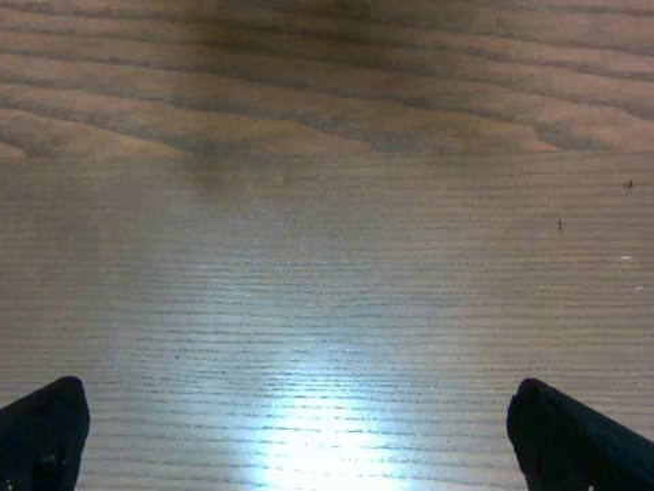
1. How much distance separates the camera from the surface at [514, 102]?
212 millimetres
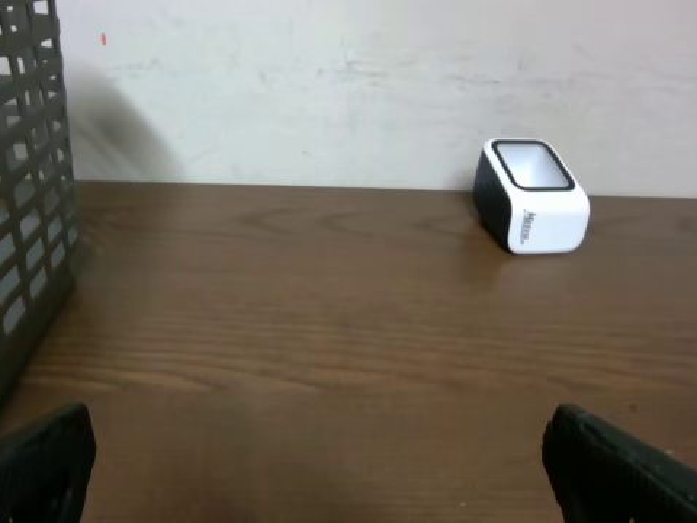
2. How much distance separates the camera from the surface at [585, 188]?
659 millimetres
